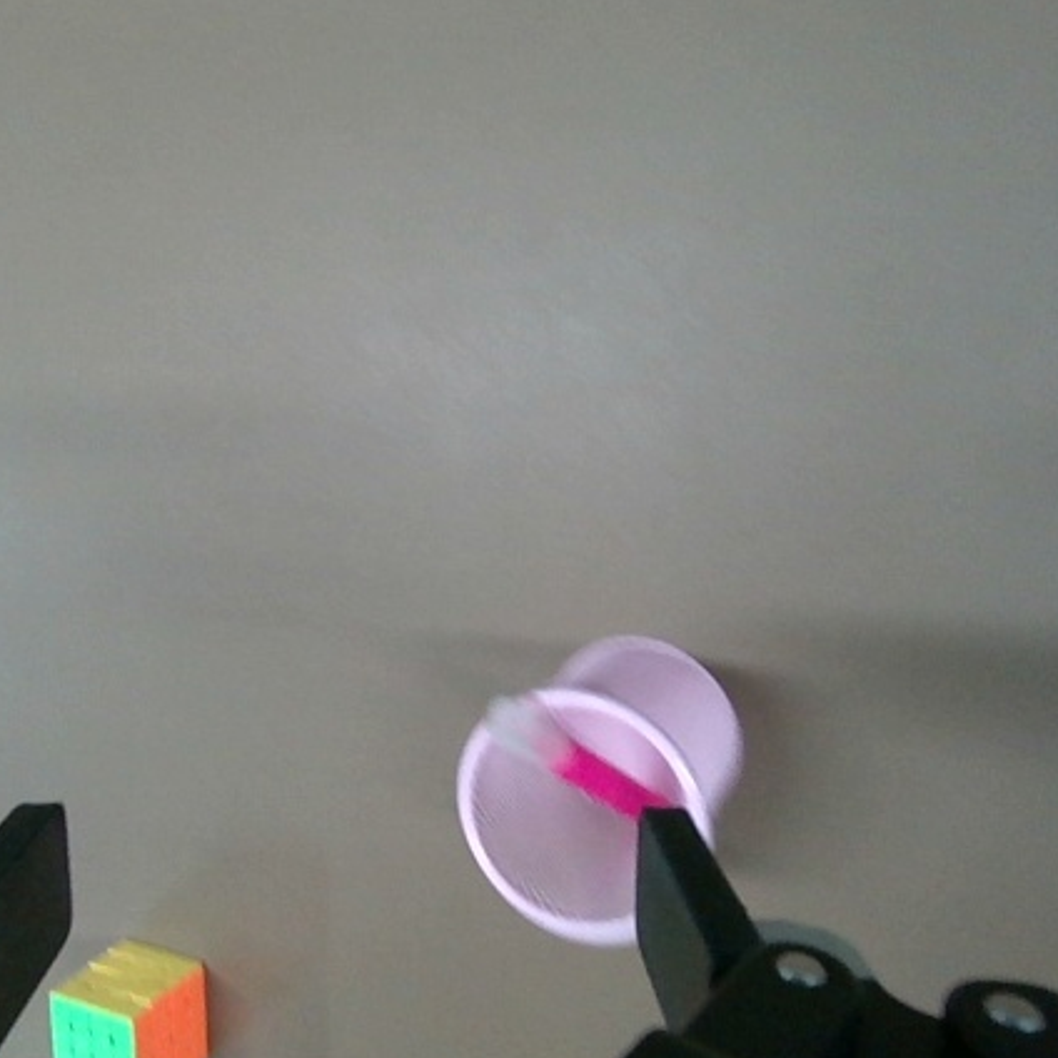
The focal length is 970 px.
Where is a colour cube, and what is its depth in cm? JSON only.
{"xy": [128, 1016], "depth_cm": 50.7}
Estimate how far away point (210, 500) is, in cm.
51.7
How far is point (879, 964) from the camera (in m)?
0.39
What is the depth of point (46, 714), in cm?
58.9
